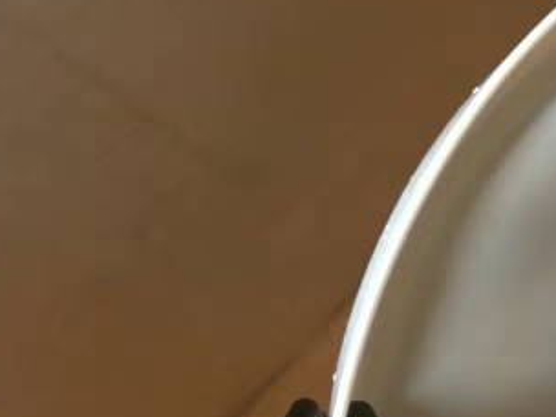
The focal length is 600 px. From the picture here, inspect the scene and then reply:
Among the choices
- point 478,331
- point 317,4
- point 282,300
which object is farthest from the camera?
point 282,300

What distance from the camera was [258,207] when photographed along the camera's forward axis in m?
0.581

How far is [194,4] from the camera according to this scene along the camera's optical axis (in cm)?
48.6

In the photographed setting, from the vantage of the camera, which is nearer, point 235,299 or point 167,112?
point 167,112

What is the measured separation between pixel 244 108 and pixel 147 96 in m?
0.082

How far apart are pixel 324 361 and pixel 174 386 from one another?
0.171m

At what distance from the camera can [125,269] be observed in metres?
0.585

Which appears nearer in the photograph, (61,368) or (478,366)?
(478,366)

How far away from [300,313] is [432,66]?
11.60 inches

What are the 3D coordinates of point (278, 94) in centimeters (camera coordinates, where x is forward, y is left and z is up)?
(53.2, -0.2, 10.1)

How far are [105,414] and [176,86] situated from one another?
0.378 meters

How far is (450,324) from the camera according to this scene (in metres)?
0.112

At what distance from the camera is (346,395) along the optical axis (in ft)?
0.288

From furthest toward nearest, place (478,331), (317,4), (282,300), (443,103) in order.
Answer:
(282,300), (443,103), (317,4), (478,331)

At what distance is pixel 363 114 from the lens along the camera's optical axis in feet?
1.822

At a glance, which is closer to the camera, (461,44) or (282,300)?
(461,44)

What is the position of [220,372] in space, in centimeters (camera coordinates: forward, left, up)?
(66.9, 6.3, -18.3)

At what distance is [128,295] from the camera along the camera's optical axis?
23.59 inches

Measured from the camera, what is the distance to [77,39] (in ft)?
1.583

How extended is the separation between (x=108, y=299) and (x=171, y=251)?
0.079 m

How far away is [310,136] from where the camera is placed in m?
0.556

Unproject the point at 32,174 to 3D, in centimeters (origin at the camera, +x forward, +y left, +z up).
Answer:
(52.6, 20.8, 2.9)

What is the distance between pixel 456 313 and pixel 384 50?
453mm
